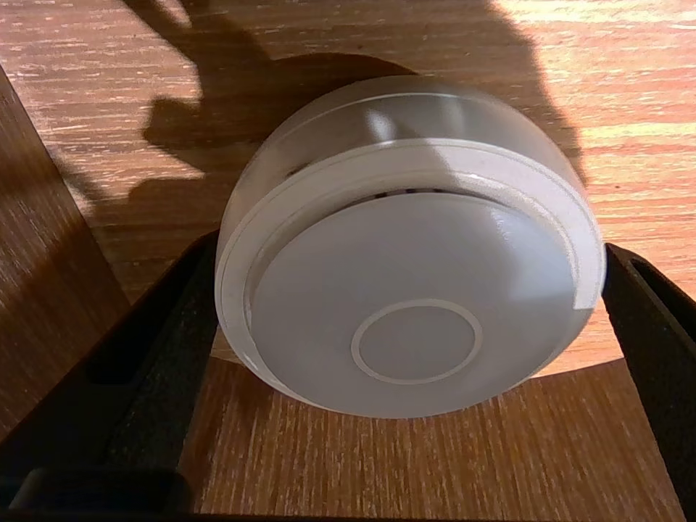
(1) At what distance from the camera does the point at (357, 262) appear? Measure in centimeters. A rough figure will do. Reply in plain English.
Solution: Along the camera's viewing axis, the point at (357, 262) is 8 centimeters out.
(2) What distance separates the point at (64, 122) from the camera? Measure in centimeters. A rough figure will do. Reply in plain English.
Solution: The camera sees the point at (64, 122) at a depth of 13 centimeters.
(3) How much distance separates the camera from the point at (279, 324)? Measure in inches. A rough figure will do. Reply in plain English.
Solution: In this image, the depth of the point at (279, 324) is roughly 4 inches.
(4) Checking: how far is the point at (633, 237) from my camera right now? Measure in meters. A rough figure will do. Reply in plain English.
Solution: The point at (633, 237) sits 0.15 meters from the camera.
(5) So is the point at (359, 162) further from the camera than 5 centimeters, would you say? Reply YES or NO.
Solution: YES.
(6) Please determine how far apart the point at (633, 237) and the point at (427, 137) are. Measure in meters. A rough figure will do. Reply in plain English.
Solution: The distance of the point at (633, 237) from the point at (427, 137) is about 0.11 meters.
